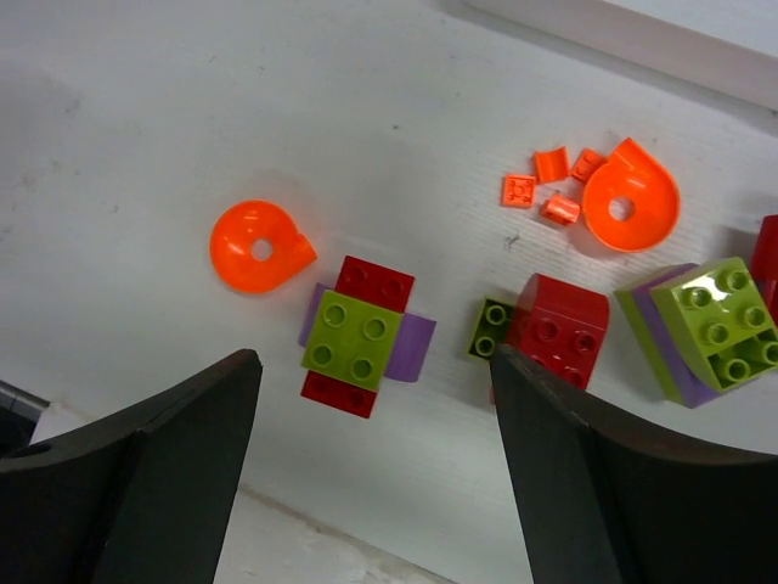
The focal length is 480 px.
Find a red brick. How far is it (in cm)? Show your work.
Position in the image: (559, 323)
Edge pixels: (513, 316), (601, 345)
Apparent size = sqrt((601 - 513)^2 + (345 - 316)^2) = 93 px
Physical size: about 4.1 cm
Distance = focal length * physical size / apparent size = 480 * 4.1 / 93 = 21.2 cm
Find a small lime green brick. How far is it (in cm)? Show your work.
Position in the image: (492, 329)
Edge pixels: (481, 358), (500, 301)
Apparent size = sqrt((500 - 481)^2 + (358 - 301)^2) = 60 px
Physical size: about 3.0 cm
Distance = focal length * physical size / apparent size = 480 * 3.0 / 60 = 24.0 cm
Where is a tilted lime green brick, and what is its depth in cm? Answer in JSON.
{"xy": [711, 329], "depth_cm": 19.0}
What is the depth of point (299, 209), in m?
0.26
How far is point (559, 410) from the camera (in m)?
0.09
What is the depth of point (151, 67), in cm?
26.7
